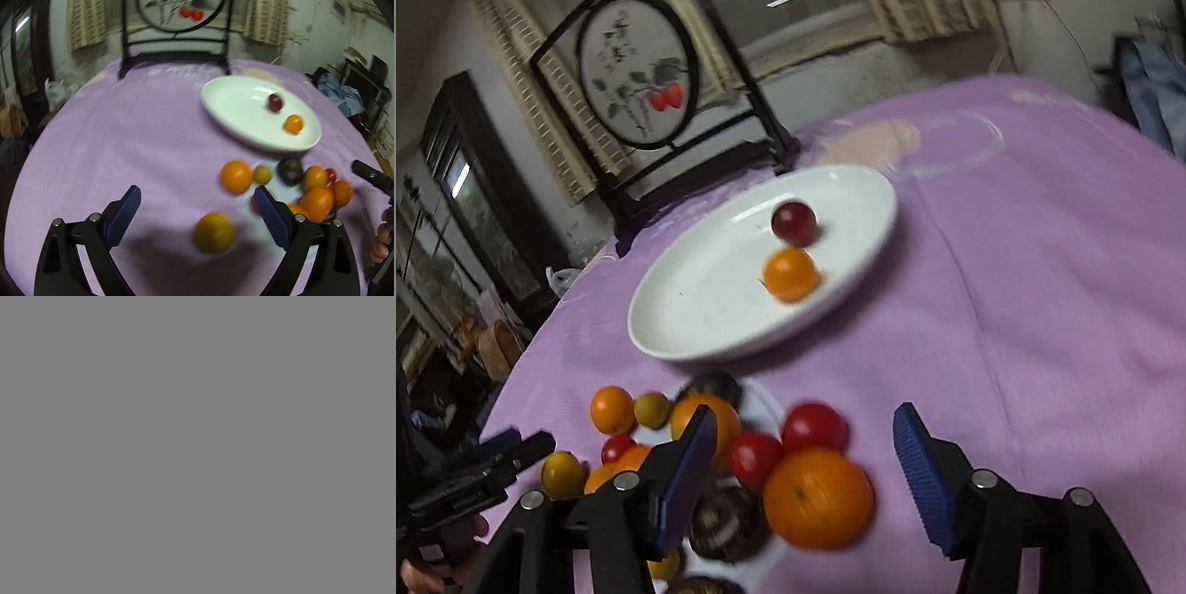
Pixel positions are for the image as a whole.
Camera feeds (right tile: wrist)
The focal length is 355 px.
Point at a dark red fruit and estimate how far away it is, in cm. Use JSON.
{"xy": [793, 222], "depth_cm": 28.4}
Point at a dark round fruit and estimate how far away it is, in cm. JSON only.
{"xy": [726, 526], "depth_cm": 13.6}
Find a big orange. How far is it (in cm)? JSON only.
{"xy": [818, 497], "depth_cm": 11.9}
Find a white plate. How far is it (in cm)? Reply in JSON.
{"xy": [696, 312], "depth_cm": 30.5}
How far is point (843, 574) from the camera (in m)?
0.119
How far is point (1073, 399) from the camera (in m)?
0.121
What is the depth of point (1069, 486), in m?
0.099
